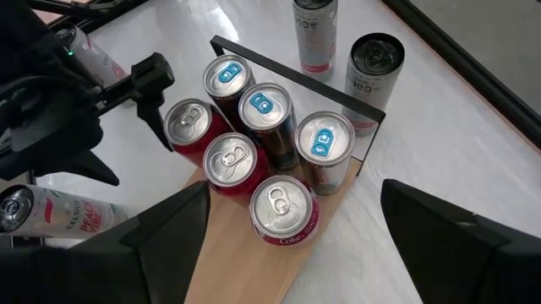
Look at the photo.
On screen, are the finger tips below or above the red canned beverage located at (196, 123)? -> Below
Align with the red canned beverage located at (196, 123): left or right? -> left
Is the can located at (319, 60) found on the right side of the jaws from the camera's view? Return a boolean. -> True
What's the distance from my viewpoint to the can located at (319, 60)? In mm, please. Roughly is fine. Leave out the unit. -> 411
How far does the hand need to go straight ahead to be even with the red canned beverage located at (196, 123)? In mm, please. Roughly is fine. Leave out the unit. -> 182
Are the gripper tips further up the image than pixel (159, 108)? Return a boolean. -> False
